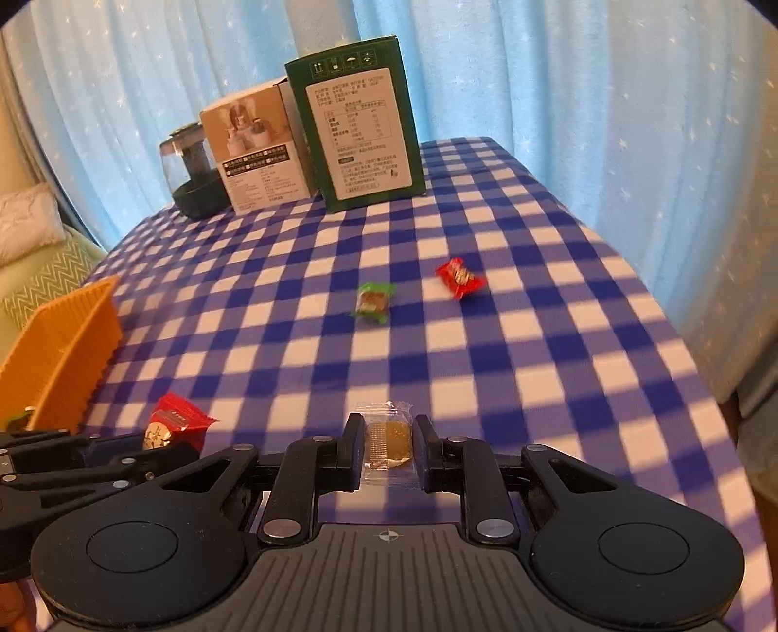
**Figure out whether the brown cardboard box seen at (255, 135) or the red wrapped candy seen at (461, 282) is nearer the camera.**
Should be the red wrapped candy.

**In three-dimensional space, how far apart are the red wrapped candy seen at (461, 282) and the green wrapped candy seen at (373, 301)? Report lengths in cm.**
It's about 7.2 centimeters.

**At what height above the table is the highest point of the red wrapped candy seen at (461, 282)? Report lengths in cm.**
Its top is 1.5 centimeters up.

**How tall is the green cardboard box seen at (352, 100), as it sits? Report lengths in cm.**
Its top is 19.2 centimeters up.

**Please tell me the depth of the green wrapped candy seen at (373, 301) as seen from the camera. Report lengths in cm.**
28.9 centimeters or so.

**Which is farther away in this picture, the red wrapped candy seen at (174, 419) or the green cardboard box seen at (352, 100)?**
I'd go with the green cardboard box.

